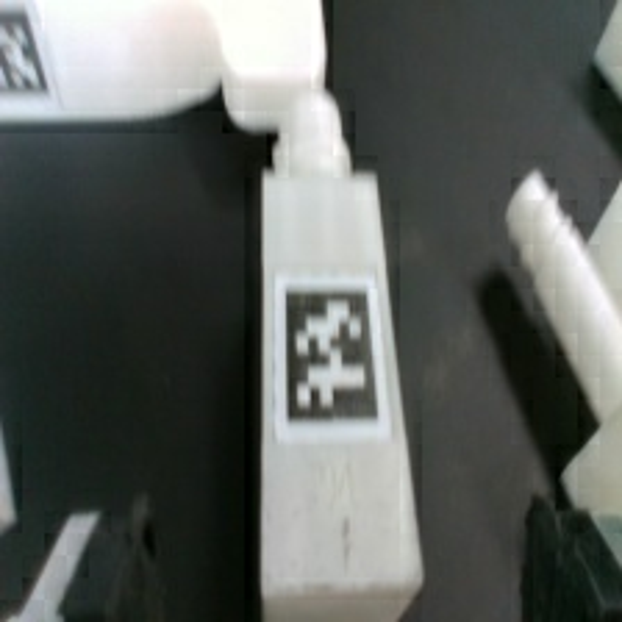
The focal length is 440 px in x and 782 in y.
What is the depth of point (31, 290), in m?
0.129
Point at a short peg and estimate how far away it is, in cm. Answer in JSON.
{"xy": [315, 126], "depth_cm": 12.8}
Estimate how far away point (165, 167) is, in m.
0.149
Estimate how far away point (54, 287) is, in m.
0.130
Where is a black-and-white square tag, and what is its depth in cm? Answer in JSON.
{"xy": [334, 362], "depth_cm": 9.6}
